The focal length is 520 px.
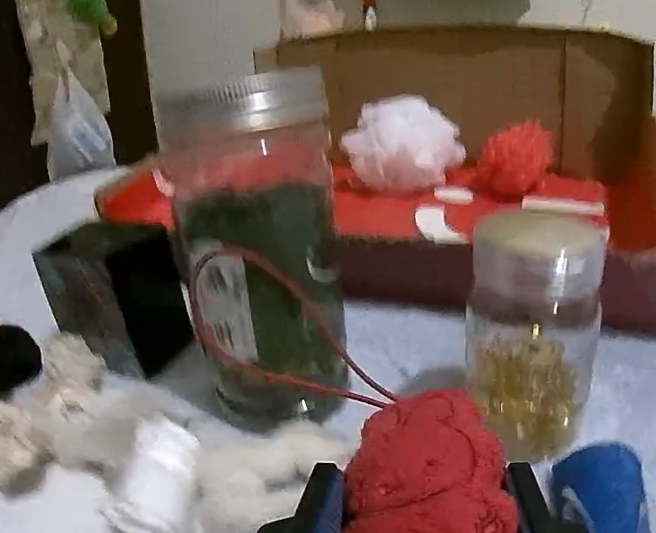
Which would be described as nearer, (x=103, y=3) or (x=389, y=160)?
(x=389, y=160)

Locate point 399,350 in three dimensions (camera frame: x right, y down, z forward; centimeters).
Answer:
(3.2, 3.8, 23.0)

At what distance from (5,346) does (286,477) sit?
0.185m

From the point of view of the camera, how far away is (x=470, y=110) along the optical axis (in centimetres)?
45.2

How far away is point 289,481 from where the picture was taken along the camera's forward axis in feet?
0.517

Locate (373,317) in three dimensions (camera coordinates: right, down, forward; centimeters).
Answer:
(2.2, 2.5, 25.6)

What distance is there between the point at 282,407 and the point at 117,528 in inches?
2.98

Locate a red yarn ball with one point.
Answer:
(427, 521)

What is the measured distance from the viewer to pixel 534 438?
0.155m

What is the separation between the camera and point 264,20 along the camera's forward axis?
1.496 meters

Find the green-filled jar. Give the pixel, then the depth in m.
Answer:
(255,247), 0.163 m

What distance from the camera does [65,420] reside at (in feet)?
0.629

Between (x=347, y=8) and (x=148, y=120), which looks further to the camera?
(x=148, y=120)

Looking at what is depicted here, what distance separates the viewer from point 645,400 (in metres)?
0.174

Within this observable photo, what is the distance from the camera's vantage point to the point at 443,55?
44.2 centimetres

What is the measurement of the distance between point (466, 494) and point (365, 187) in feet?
1.225

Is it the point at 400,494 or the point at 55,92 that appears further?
the point at 55,92

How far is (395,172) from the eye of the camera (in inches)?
15.86

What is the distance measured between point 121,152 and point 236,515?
1.752 meters
